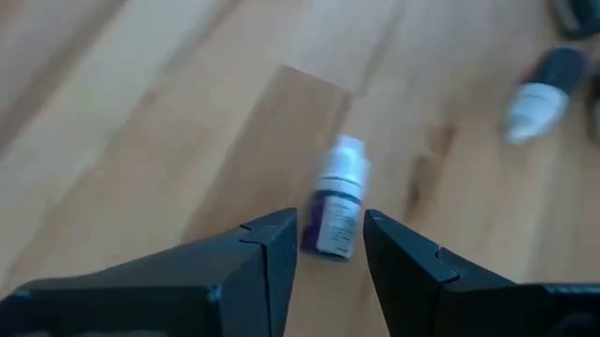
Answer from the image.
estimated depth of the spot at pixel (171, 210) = 12cm
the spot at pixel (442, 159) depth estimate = 13cm
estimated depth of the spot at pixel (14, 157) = 13cm
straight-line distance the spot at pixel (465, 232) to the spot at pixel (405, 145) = 4cm
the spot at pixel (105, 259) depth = 12cm
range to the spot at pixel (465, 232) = 12cm
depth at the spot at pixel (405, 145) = 13cm
